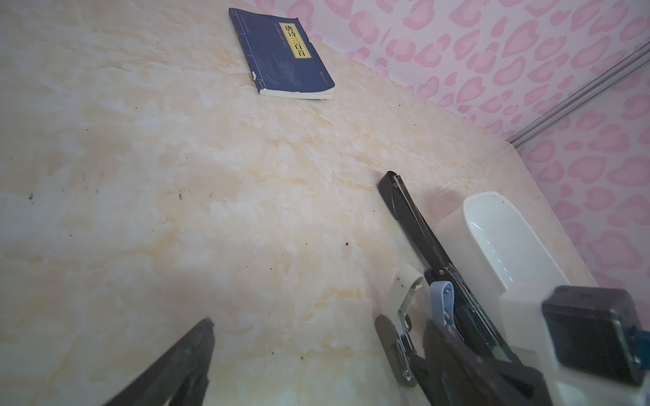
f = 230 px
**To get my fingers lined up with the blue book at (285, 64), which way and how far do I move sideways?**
4.6 cm to the left, approximately.

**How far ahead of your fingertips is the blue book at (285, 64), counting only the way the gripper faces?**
I'd say 36.8 cm.

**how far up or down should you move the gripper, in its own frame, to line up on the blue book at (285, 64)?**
11.1 cm up in the tool frame.

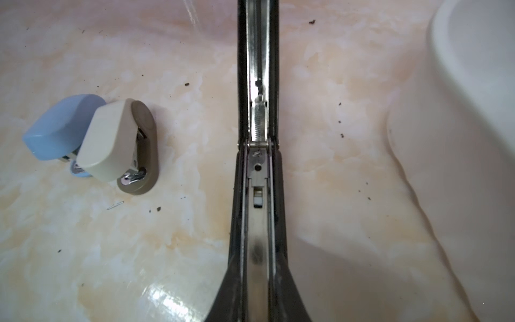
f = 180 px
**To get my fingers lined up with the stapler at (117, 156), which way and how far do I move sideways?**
8.1 cm to the left, approximately.

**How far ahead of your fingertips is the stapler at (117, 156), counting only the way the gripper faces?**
I'd say 3.6 cm.

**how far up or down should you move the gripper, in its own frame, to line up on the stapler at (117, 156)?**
4.2 cm up in the tool frame.

